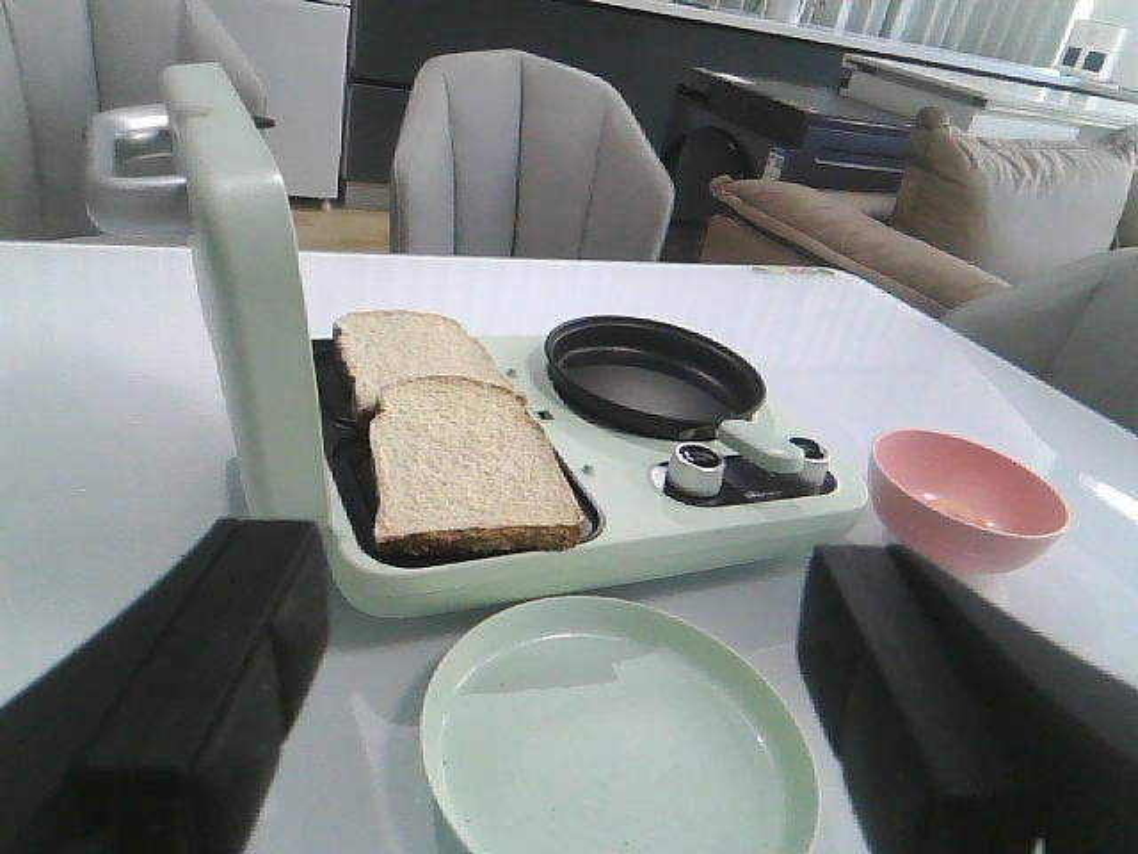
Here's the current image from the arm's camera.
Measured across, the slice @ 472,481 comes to 4.0 in.
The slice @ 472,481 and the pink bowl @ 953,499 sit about 15.5 in from each other.
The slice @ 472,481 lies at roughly 18.4 in from the camera.
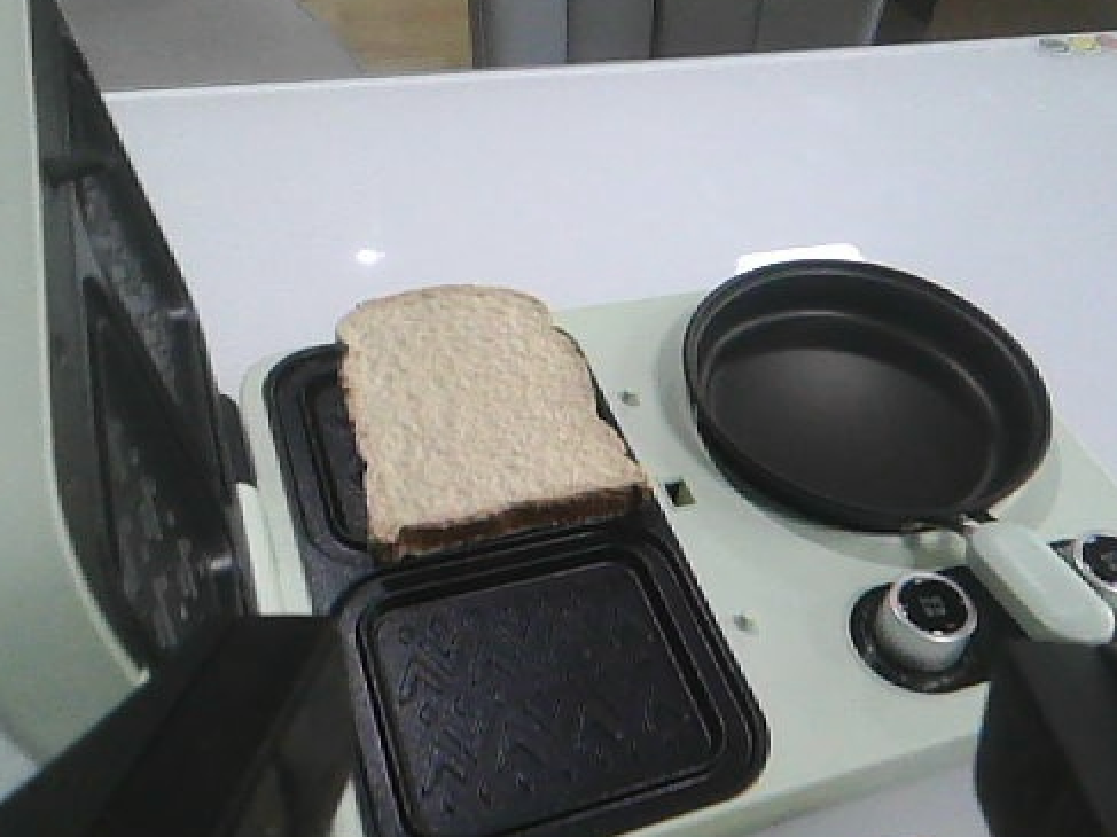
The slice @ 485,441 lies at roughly 17.3 in from the camera.
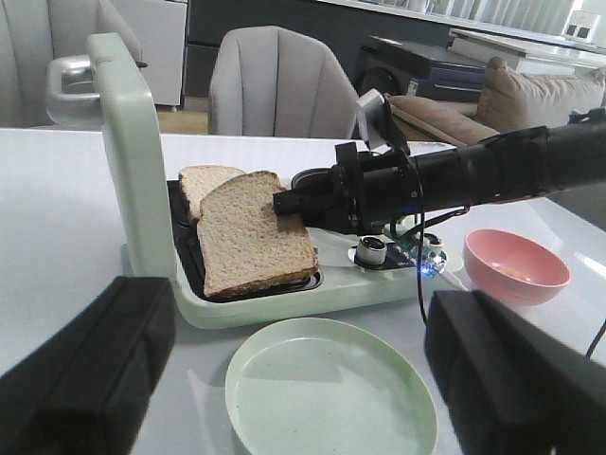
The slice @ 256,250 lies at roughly 17.6 in from the camera.
